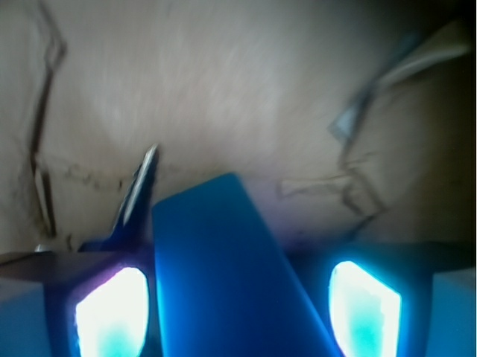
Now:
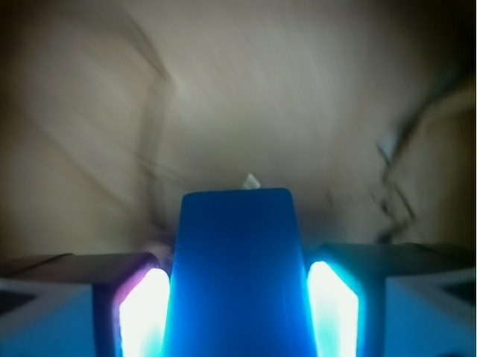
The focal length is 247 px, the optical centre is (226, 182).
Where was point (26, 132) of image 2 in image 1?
out of view
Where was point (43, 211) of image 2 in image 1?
out of view
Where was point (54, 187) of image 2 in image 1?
out of view
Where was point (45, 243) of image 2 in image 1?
out of view
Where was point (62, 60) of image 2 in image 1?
out of view
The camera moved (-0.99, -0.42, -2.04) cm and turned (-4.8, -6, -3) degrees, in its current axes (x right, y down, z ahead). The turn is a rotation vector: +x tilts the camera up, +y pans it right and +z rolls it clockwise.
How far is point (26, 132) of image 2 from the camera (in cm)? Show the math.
Same point in image 1: out of view, so can't triangulate
Depth ≈ 10.0 cm
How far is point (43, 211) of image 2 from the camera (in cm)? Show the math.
Same point in image 1: out of view, so can't triangulate
Depth ≈ 10.7 cm
